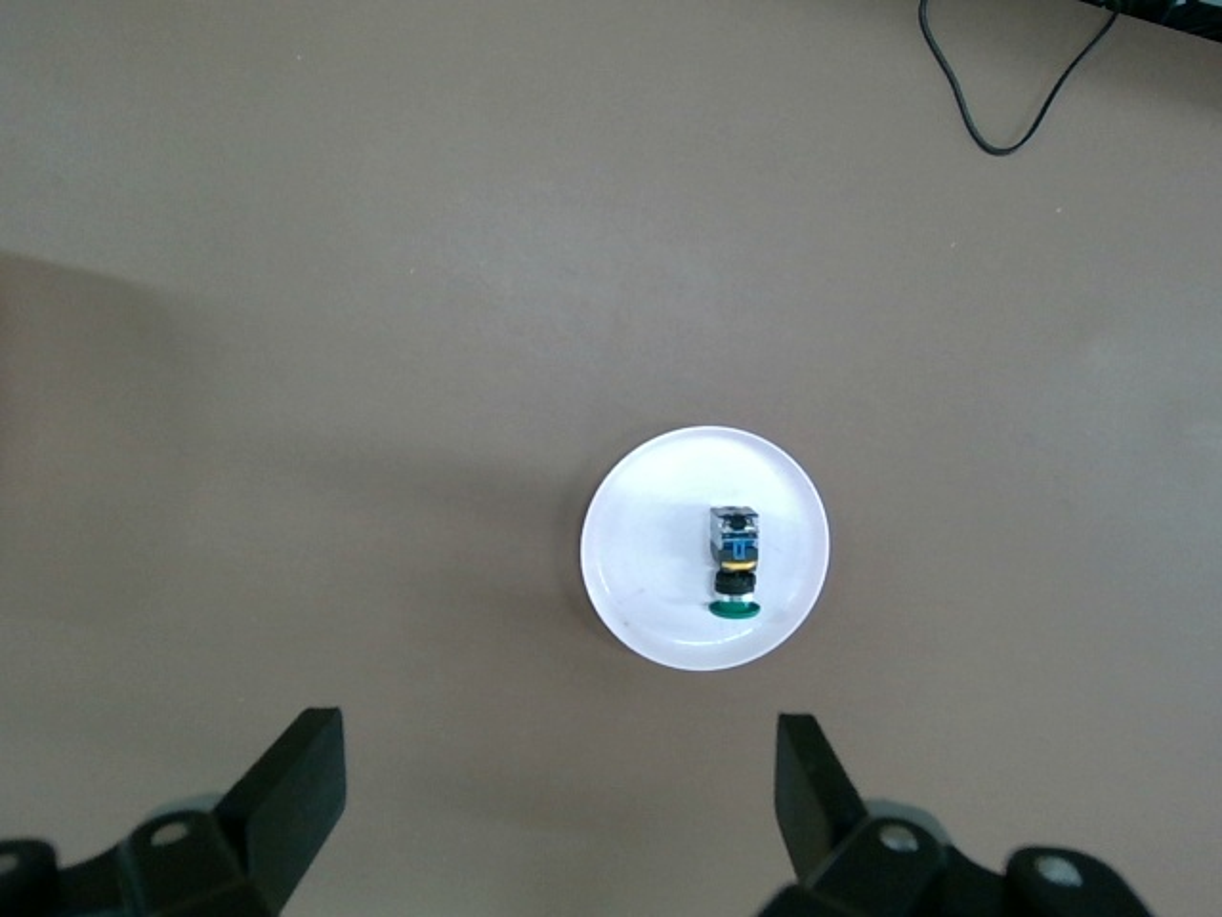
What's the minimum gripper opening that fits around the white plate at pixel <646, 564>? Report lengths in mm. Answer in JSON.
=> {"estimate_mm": 183}
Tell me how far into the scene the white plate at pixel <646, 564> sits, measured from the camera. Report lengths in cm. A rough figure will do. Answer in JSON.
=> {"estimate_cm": 55}
